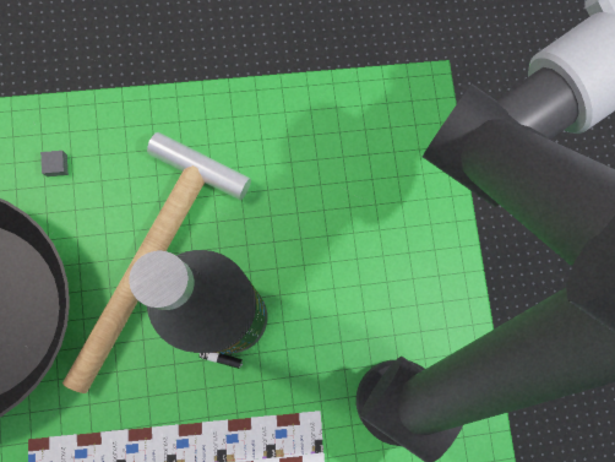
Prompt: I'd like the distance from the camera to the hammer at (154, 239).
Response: 0.574 meters.

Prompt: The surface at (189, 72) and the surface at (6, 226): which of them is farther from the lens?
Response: The surface at (189, 72).

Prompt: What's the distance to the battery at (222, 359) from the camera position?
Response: 0.561 meters.

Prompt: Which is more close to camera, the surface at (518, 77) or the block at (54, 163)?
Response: The block at (54, 163).

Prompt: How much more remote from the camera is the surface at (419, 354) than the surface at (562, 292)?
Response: 0.322 meters.

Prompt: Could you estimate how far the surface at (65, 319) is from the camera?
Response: 0.536 meters.

